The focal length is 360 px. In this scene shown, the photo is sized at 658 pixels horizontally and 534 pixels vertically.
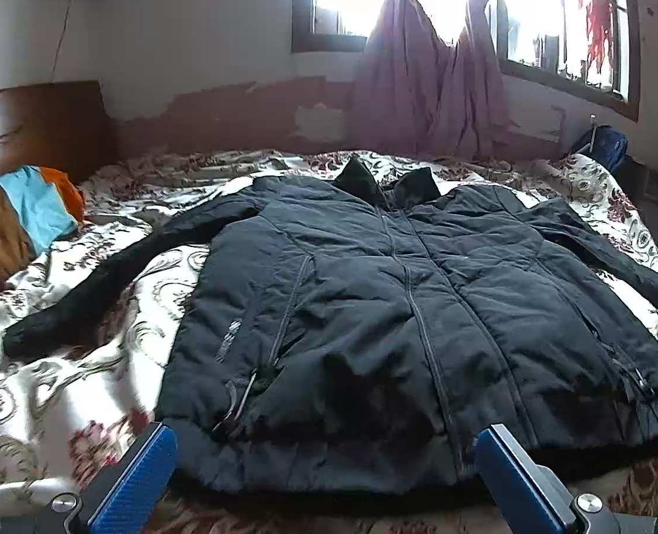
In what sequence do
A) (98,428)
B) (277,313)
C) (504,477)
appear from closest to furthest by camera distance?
(504,477) < (98,428) < (277,313)

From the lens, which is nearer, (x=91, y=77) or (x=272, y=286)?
(x=272, y=286)

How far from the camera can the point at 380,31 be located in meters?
1.240

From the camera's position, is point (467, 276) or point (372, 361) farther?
point (467, 276)

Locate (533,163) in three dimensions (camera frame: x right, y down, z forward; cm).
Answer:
(86.8, -47.7, 134.0)

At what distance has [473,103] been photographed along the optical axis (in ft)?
4.294

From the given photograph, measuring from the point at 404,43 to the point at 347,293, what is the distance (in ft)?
4.322

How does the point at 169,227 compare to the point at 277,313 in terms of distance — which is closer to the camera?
the point at 277,313

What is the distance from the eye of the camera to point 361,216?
2.019 feet

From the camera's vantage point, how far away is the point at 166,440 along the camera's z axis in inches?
3.72

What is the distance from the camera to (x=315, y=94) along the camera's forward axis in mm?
1387

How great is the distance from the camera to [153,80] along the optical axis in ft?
4.305

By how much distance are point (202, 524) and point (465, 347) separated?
0.238 metres

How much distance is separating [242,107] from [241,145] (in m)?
0.167

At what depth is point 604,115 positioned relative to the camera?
51.86 inches

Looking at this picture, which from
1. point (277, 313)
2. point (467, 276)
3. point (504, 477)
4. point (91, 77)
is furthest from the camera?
point (91, 77)

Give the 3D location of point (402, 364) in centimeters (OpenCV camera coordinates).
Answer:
(5.6, 7.3, 26.5)

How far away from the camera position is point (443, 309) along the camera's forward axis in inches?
13.83

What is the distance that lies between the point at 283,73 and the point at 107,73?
2.660 feet

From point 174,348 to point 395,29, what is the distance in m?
1.450

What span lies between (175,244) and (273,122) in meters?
1.148

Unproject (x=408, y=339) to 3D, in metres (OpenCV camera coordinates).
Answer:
(0.066, 0.059, 0.293)

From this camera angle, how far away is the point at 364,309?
1.051 ft
